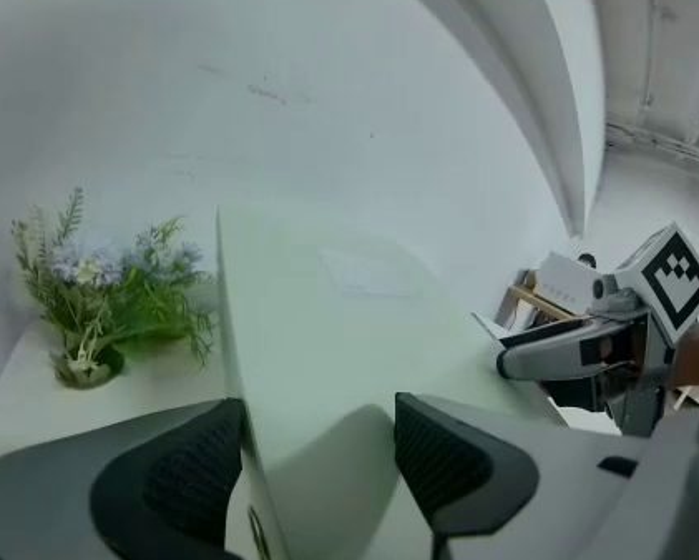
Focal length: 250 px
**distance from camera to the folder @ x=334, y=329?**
Seen from the camera, the folder @ x=334, y=329 lies at a depth of 0.119 m.

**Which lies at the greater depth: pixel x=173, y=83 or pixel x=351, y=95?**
Between pixel x=173, y=83 and pixel x=351, y=95, the more distant from the lens is pixel x=351, y=95.

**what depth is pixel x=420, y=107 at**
From the viewpoint of this photo, pixel x=420, y=107 is 0.396 m away.

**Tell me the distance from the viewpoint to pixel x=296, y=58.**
Pixel x=296, y=58 has a depth from the camera of 0.241 m.

